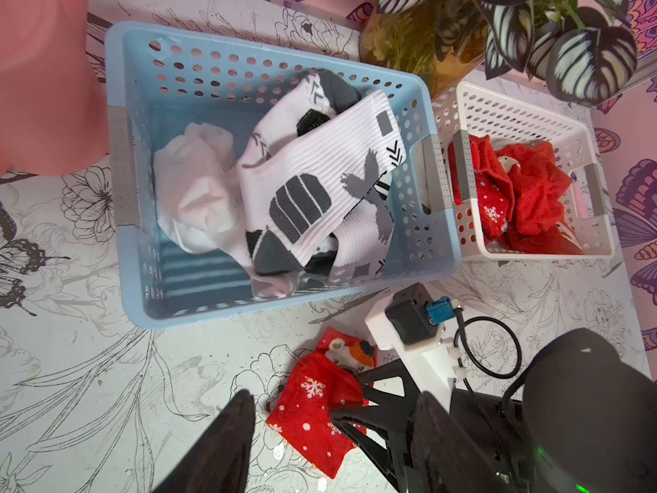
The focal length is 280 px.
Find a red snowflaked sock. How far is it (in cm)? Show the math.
Position in the image: (541, 182)
Opposite edges: (529, 147), (546, 229)
Span in the image = √((546 - 529)² + (229 - 147)²) = 84 px
True span ≈ 12.4 cm
Depth = focal length × true span / span in the image = 280 × 12.4 / 84 = 41.3 cm
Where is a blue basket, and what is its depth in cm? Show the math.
Position in the image: (180, 77)
Opposite edges: (113, 179), (434, 125)
Span in the image = √((434 - 113)² + (179 - 125)²) = 326 px
True span ≈ 29.8 cm
Depth = focal length × true span / span in the image = 280 × 29.8 / 326 = 25.6 cm
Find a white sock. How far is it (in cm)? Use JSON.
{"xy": [301, 191], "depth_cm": 24.3}
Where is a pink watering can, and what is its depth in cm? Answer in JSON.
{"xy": [27, 100], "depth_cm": 16.7}
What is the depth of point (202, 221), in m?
0.219
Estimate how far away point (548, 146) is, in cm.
47.2
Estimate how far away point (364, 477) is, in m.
0.304
